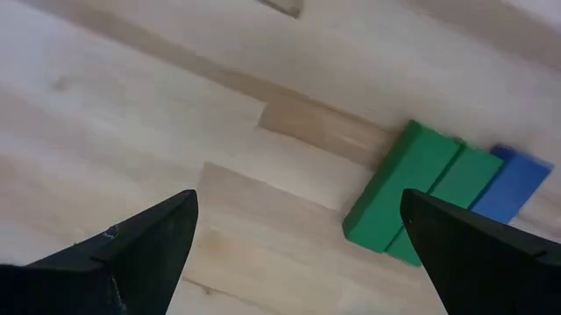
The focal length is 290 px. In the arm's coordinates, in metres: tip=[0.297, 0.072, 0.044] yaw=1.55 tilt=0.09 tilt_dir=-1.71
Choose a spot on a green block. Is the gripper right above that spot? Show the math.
Green block: pixel (423, 151)
Where the gripper would land: (306, 154)
Offset right in the image ≈ 0.059 m
Offset up in the image ≈ 0.007 m
Image right, in the arm's axes = (cos(yaw), sin(yaw)) = (cos(1.55), sin(1.55)) = (0.021, 1.000)
Image up, in the arm's axes = (-sin(yaw), cos(yaw)) = (-1.000, 0.021)
Move = offset right × image right + offset up × image up = 0.059 × (0.021, 1.000) + 0.007 × (-1.000, 0.021) = (-0.006, 0.059) m
New position = tip + move = (0.297, 0.072) + (-0.006, 0.059) = (0.291, 0.131) m
Length of the move = √((-0.006)² + 0.059²) = 0.059 m
Lined up (within 0.02 m)? 0.059 ≥ 0.02, so no
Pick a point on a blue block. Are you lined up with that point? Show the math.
Blue block: pixel (524, 171)
Where the gripper would land: (306, 154)
Offset right in the image ≈ 0.110 m
Offset up in the image ≈ -0.001 m
Image right, in the arm's axes = (cos(yaw), sin(yaw)) = (cos(1.55), sin(1.55)) = (0.021, 1.000)
Image up, in the arm's axes = (-sin(yaw), cos(yaw)) = (-1.000, 0.021)
Move = offset right × image right + offset up × image up = 0.110 × (0.021, 1.000) + (-0.001) × (-1.000, 0.021) = (0.003, 0.110) m
New position = tip + move = (0.297, 0.072) + (0.003, 0.110) = (0.300, 0.182) m
Length of the move = √(0.003² + 0.110²) = 0.110 m
Lined up (within 0.02 m)? 0.110 ≥ 0.02, so no
